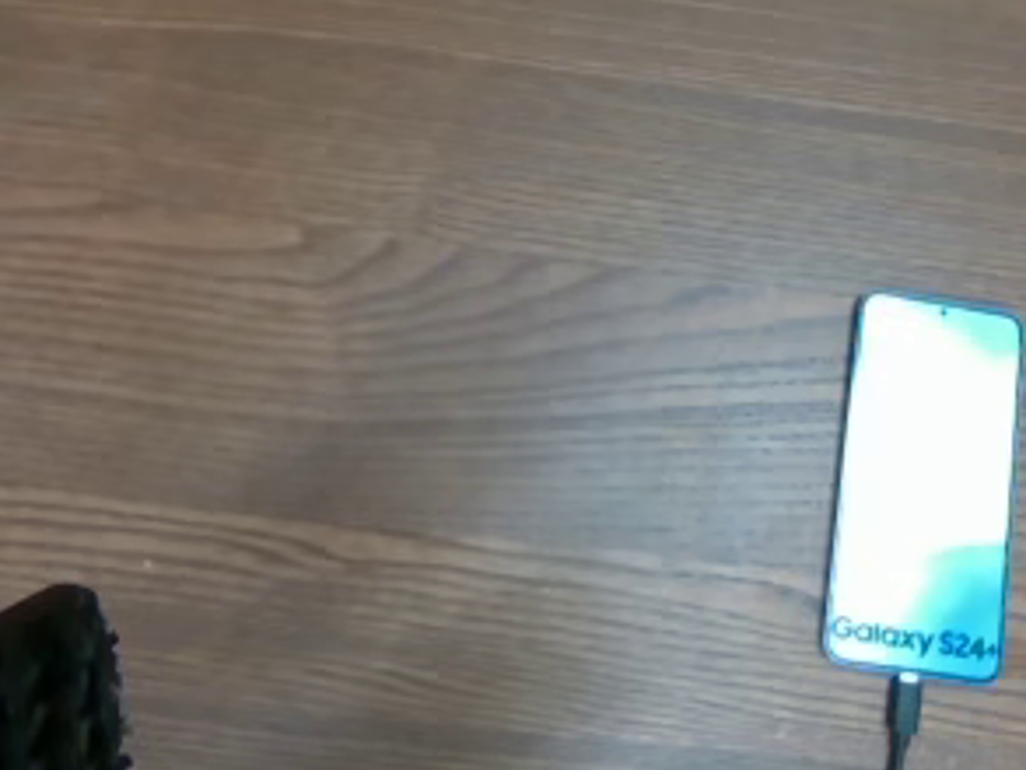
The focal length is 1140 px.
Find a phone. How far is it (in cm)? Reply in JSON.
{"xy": [929, 432], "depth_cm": 49.2}
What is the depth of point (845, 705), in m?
0.466
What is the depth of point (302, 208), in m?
0.495
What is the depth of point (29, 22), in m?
0.503
